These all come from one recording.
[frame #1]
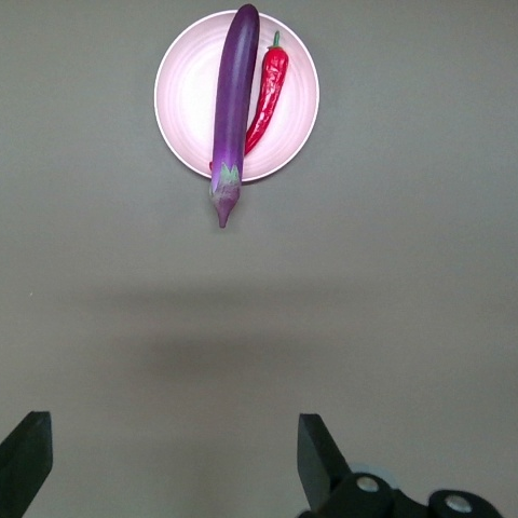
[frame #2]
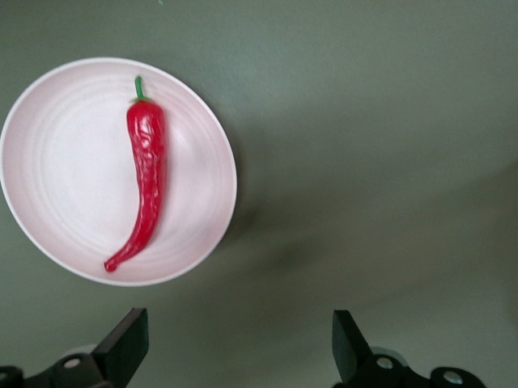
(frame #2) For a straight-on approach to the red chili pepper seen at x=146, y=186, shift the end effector 0.088 metres left and 0.063 metres up.
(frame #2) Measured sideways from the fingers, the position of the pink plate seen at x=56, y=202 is 0.179 metres left.
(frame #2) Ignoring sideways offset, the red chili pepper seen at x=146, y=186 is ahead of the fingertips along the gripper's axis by 0.108 metres.
